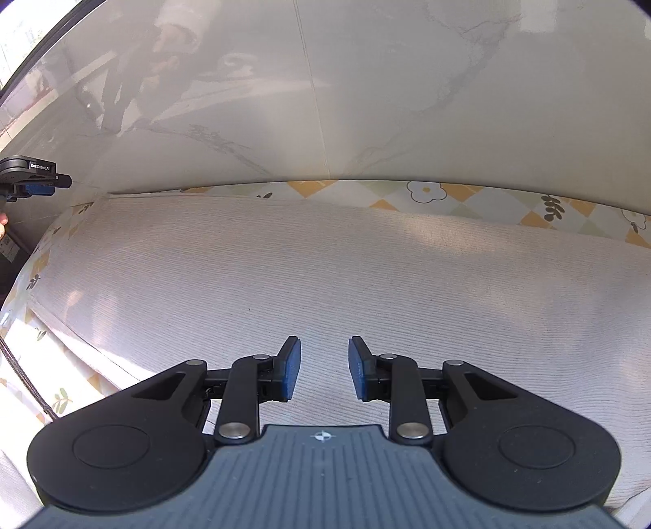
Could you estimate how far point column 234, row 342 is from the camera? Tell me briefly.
I'd estimate 0.195 metres.

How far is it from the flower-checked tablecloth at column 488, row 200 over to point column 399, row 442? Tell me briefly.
Roughly 0.252 metres in a straight line.

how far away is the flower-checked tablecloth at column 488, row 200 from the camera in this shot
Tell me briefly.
0.242 metres.

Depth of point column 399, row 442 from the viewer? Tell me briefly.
About 0.053 metres.

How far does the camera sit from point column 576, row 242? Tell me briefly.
Maybe 0.197 metres.

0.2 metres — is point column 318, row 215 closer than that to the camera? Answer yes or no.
no

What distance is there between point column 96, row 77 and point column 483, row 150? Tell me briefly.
Around 0.383 metres.

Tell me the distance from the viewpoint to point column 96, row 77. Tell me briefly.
It's about 0.196 metres away.

